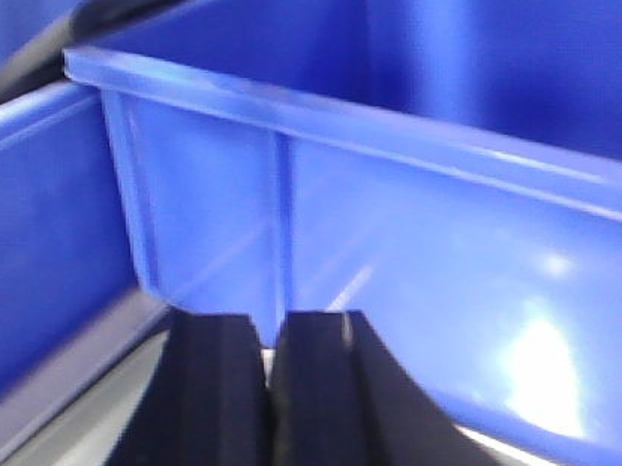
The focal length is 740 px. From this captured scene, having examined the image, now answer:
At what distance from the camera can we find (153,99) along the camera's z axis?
0.359m

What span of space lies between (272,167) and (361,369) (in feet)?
0.842

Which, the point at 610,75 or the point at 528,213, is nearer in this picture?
the point at 528,213

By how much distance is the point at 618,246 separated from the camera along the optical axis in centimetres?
28.9

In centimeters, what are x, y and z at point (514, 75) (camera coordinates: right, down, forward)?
(16.1, -12.6, 59.5)

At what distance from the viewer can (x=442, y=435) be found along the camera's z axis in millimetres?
86

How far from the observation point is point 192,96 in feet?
1.126

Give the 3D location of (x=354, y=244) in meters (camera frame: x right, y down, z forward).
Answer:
(0.021, 0.006, 0.361)

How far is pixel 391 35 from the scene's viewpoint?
64.2 centimetres

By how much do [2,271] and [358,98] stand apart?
37.5cm

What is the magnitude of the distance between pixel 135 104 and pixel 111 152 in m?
0.071

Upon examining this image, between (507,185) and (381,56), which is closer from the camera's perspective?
(507,185)

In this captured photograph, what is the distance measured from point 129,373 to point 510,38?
379mm

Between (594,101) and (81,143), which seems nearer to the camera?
(81,143)

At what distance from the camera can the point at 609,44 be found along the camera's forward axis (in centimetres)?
54.7

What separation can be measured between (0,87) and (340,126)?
22.4cm

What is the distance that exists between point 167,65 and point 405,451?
309 millimetres

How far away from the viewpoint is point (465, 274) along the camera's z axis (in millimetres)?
336

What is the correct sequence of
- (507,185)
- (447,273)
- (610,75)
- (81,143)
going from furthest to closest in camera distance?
(610,75)
(81,143)
(447,273)
(507,185)

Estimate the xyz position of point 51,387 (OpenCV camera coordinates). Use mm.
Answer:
(-150, 89, 431)

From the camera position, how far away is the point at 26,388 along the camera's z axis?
429mm

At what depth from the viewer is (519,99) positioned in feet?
1.981

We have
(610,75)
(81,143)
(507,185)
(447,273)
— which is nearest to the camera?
(507,185)
